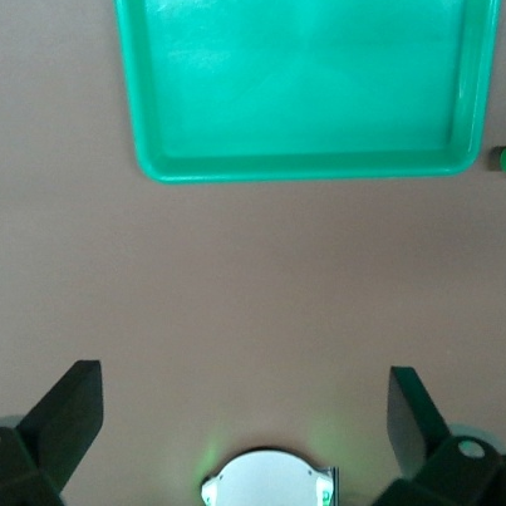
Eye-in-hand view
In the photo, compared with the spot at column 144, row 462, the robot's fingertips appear higher.
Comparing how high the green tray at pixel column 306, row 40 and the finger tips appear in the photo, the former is higher.
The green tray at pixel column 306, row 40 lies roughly 36.8cm from the fingertips.
